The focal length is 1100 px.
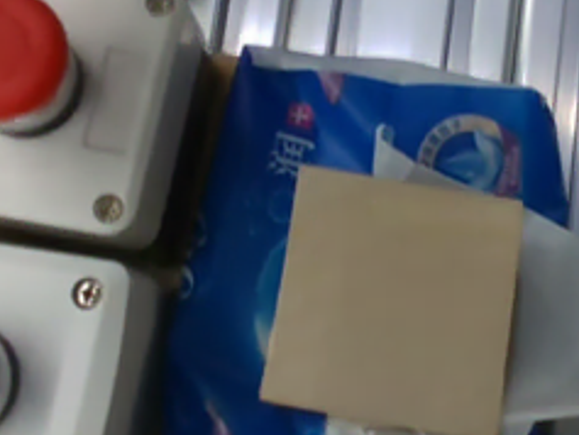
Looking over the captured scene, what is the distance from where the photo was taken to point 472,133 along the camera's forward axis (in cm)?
31.9

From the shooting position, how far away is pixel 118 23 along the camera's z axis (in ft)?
1.00

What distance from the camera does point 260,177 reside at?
0.33 meters

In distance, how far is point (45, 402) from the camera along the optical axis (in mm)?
285

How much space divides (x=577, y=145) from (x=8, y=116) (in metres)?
0.19

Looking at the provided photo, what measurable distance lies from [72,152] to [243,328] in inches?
2.75

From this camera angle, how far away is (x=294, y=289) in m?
0.27

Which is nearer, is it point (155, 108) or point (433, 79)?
point (155, 108)

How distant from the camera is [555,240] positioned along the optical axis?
31.7 cm

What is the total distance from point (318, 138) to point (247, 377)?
73 mm

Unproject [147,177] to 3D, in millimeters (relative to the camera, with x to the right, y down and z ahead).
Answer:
(-38, -11, 303)

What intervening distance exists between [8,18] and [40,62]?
0.01m

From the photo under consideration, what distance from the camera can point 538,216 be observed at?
32.0 centimetres

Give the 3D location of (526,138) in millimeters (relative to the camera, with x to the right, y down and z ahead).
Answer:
(69, -23, 318)

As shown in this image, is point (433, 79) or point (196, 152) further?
point (196, 152)

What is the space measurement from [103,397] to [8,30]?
0.307 feet

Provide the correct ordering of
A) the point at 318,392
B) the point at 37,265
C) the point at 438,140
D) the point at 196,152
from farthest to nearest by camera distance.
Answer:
the point at 196,152
the point at 438,140
the point at 37,265
the point at 318,392

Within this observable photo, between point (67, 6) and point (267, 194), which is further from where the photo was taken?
point (267, 194)

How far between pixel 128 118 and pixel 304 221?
5.9 cm

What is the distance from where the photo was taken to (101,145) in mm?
299

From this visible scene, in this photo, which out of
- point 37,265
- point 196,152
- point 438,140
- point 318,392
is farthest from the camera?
point 196,152

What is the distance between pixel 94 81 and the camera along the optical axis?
30.2 centimetres

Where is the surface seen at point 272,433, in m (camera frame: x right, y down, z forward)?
(-0.004, 0.060, 0.311)
